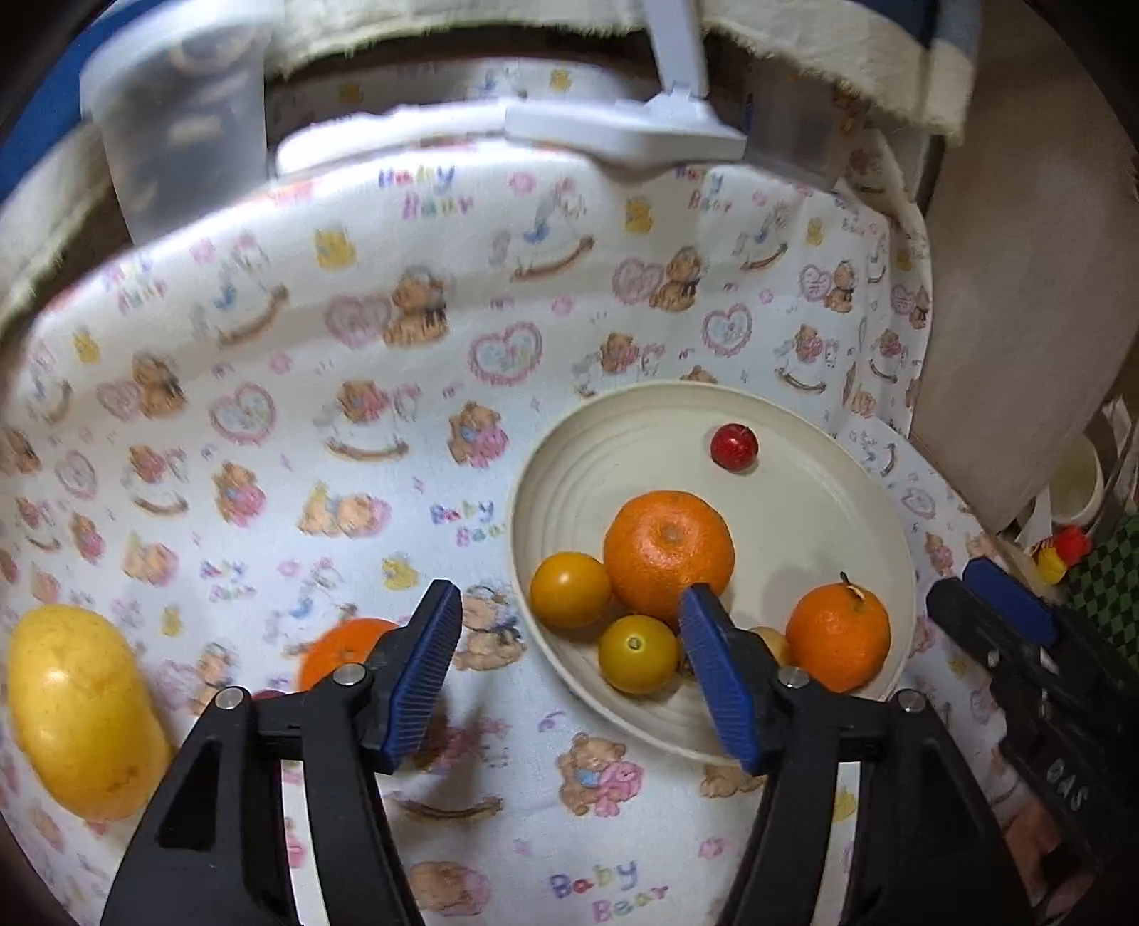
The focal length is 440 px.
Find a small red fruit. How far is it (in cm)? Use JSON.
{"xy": [733, 446], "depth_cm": 21.5}
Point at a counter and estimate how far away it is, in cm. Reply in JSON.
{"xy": [298, 442], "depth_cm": 18.3}
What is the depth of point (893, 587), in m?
0.162
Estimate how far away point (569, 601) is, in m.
0.143
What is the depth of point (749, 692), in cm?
7.0
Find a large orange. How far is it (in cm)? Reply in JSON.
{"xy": [668, 556], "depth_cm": 14.5}
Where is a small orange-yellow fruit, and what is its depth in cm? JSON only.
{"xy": [569, 590], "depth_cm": 14.3}
